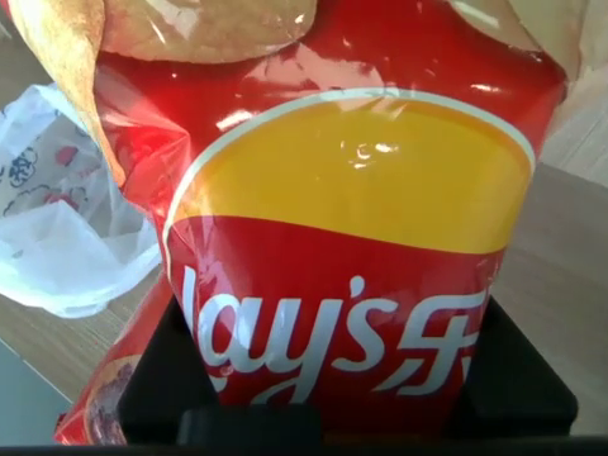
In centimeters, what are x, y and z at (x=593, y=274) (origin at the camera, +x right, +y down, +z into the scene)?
(28.7, 4.6, 43.0)

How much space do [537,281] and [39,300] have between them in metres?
0.50

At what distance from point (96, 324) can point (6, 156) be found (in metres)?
0.21

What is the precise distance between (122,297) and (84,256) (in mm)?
61

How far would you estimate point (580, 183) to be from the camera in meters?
0.48

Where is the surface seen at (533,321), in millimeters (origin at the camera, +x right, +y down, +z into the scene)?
(218, 89, 408)

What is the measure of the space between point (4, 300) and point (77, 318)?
94mm

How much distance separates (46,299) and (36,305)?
32 mm

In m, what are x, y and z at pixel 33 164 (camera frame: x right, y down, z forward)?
(-0.316, -0.075, 0.465)

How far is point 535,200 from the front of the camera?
0.47 metres

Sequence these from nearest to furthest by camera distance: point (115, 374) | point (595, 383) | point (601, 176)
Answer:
point (115, 374), point (595, 383), point (601, 176)

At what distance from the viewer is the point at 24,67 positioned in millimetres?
609

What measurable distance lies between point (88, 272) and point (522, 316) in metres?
0.42

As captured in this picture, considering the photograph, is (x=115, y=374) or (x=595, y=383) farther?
(x=595, y=383)

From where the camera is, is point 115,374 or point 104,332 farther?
point 104,332

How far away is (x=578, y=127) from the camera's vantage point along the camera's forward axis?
43.1cm

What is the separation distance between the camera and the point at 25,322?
429 mm

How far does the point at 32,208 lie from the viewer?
469mm

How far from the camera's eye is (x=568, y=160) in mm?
466

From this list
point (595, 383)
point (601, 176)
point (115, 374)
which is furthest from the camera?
point (601, 176)

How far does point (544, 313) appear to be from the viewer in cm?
41.2

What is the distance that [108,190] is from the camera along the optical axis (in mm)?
485
